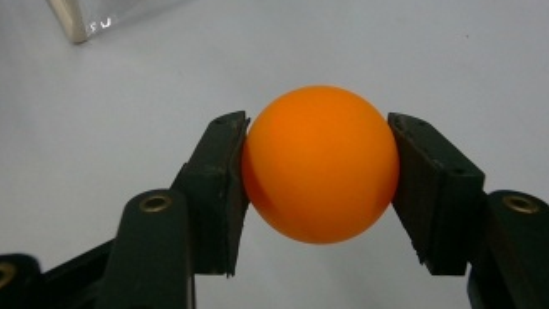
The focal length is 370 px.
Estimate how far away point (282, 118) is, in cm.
7.8
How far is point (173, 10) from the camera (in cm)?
26.2
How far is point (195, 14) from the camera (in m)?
0.26
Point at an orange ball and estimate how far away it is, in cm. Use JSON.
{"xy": [319, 153], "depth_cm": 7.3}
